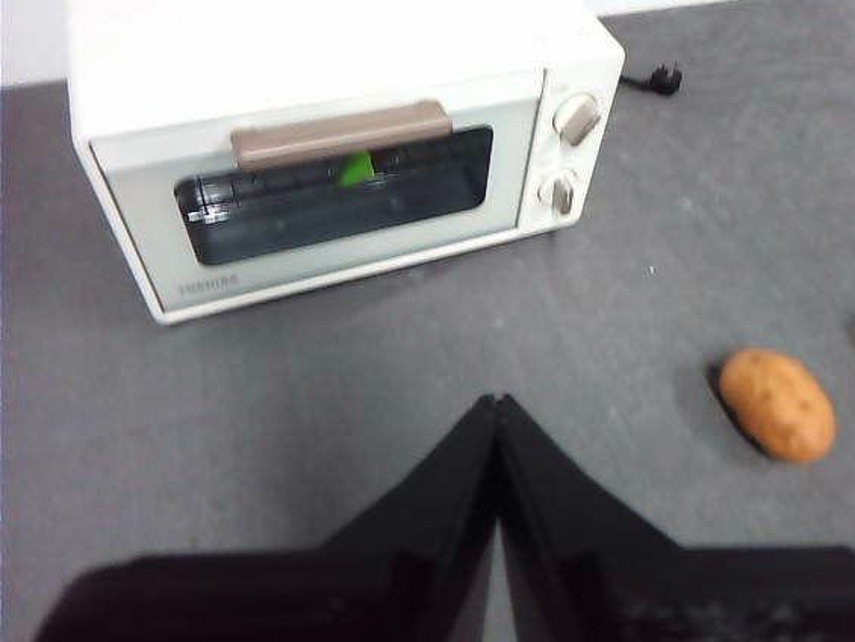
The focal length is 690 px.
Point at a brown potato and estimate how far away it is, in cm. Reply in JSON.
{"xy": [775, 398], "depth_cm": 50.4}
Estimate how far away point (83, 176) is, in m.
0.650
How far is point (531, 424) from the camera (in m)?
0.116
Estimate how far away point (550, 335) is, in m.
0.583
